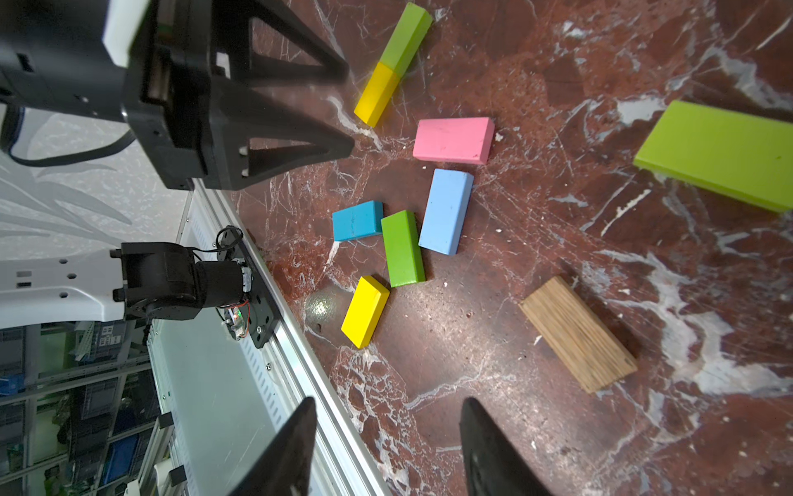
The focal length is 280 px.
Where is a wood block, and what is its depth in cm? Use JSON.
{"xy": [596, 357], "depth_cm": 15.9}
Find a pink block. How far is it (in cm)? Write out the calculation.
Pixel: (450, 140)
Opposite edges: (416, 136), (491, 141)
Size in the image = √((491 - 416)² + (141 - 136)²) = 75 px
Real size ≈ 6.2 cm
Depth = focal length × real size / size in the image = 280 × 6.2 / 75 = 23.1 cm
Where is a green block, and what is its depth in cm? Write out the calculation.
Pixel: (400, 233)
Opposite edges: (385, 251), (418, 245)
Size in the image = √((418 - 385)² + (251 - 245)²) = 34 px
Real size ≈ 3.1 cm
Depth = focal length × real size / size in the image = 280 × 3.1 / 34 = 25.5 cm
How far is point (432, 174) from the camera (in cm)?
24.5
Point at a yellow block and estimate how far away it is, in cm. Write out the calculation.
Pixel: (370, 296)
Opposite edges: (352, 342), (376, 281)
Size in the image = √((376 - 352)² + (342 - 281)²) = 66 px
Real size ≈ 6.4 cm
Depth = focal length × real size / size in the image = 280 × 6.4 / 66 = 27.2 cm
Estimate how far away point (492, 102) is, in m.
0.214
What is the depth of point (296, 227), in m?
0.367
